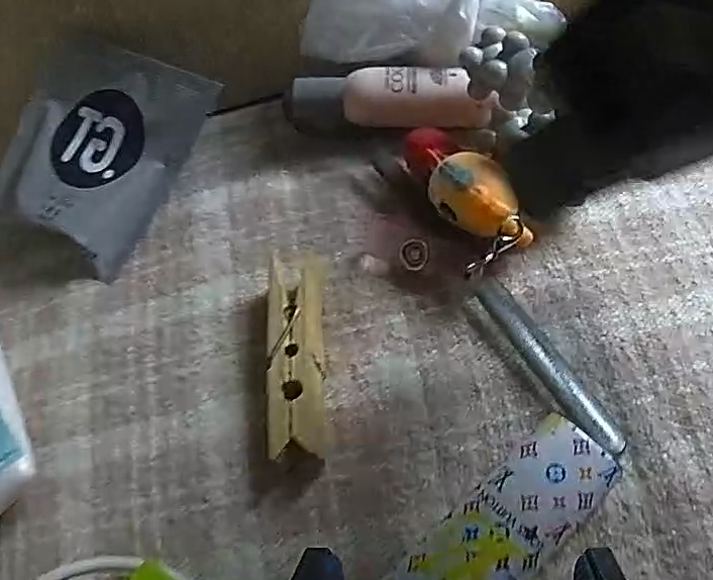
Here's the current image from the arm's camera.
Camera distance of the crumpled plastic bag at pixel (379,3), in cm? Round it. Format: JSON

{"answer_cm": 19}

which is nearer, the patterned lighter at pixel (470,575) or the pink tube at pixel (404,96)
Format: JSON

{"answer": "patterned lighter"}

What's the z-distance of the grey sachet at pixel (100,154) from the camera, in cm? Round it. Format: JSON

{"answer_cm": 20}

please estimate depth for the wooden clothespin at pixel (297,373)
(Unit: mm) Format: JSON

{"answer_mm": 146}

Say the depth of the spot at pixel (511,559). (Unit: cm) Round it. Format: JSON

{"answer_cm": 11}

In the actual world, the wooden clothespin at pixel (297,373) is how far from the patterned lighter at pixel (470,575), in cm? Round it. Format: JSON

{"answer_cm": 6}

